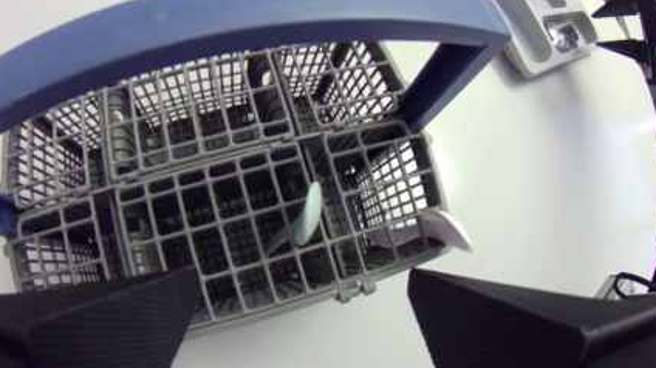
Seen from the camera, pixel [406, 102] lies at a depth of 17.1 centimeters.
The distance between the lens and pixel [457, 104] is 34.2 centimeters.
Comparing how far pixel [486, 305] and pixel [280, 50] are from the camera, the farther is pixel [280, 50].
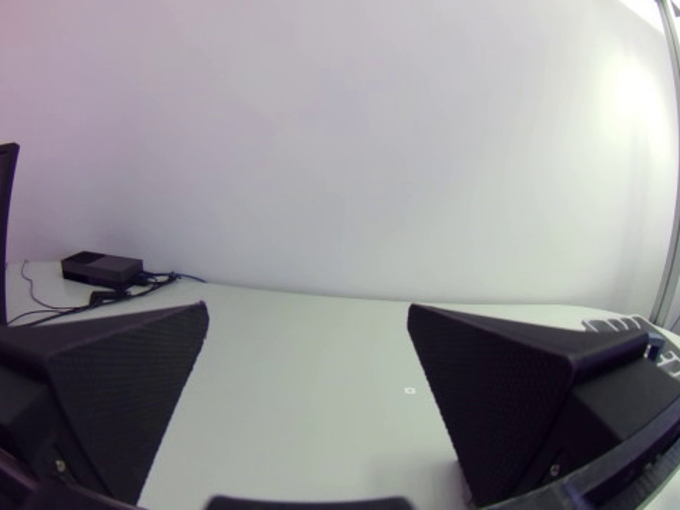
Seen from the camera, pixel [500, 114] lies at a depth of 73.2 centimeters.
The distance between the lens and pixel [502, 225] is 81.8 centimeters.
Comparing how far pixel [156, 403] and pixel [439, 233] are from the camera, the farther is pixel [439, 233].
